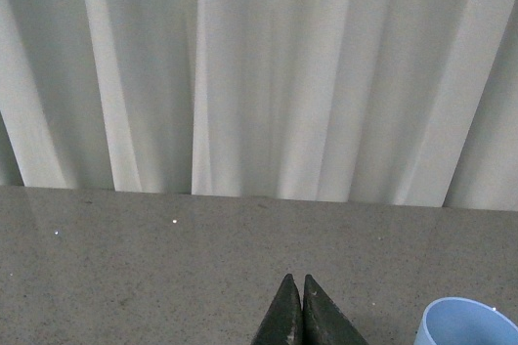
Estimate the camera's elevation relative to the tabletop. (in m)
0.331 m
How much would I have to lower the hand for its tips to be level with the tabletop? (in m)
0.261 m
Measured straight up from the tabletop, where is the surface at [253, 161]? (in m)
0.062 m
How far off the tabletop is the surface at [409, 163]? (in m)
0.079 m
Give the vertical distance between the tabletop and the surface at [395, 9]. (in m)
0.298 m
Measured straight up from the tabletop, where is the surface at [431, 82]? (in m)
0.207 m
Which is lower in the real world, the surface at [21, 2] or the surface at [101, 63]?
The surface at [101, 63]
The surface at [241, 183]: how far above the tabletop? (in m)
0.025 m
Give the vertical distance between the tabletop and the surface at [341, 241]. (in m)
0.000 m
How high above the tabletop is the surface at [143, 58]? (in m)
0.222 m
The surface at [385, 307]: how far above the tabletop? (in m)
0.000 m
